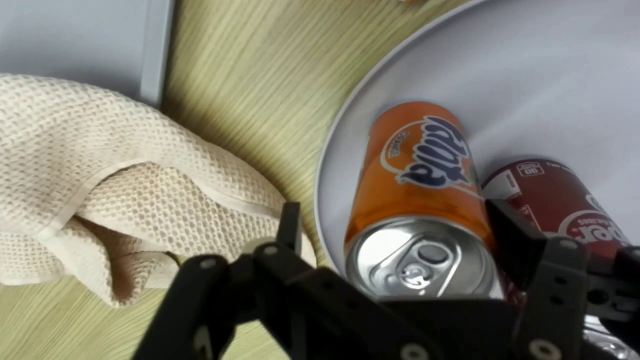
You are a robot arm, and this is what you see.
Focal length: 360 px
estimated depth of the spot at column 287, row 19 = 8 in
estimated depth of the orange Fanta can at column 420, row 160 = 6 in
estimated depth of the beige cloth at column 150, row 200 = 9 in
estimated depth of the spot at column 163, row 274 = 12 in
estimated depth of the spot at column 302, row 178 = 10 in
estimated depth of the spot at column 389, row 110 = 8 in
